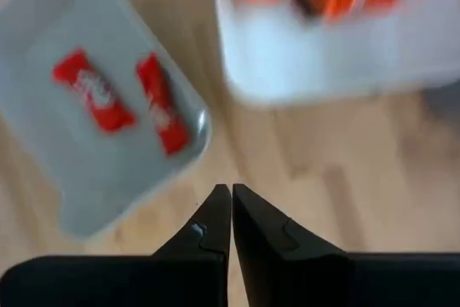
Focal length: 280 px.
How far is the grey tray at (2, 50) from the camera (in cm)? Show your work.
Real size ≈ 13.9 cm
Edge pixels: (11, 127), (144, 24)
Apparent size = sqrt((144 - 11)^2 + (127 - 24)^2) = 168 px
Distance from the camera = focal length * real size / apparent size = 280 * 13.9 / 168 = 23.2 cm
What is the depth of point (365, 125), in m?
0.23
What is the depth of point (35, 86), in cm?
26.6
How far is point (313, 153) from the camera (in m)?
0.24
